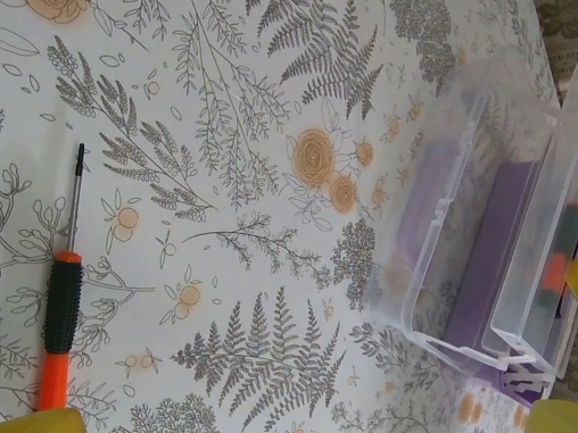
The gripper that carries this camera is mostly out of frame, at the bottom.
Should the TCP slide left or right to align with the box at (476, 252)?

I'd say right.

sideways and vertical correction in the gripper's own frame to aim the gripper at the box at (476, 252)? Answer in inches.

The alignment correction needed for the box at (476, 252) in the gripper frame is 7.7 in right and 5.2 in down.

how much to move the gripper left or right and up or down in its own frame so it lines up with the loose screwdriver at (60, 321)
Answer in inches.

The sideways and vertical offset from the gripper's axis to the loose screwdriver at (60, 321) is 4.3 in left and 1.5 in down.

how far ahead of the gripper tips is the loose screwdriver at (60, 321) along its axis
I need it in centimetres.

9.9 cm.

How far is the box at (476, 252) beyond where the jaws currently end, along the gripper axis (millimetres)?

382 mm from the fingertips.

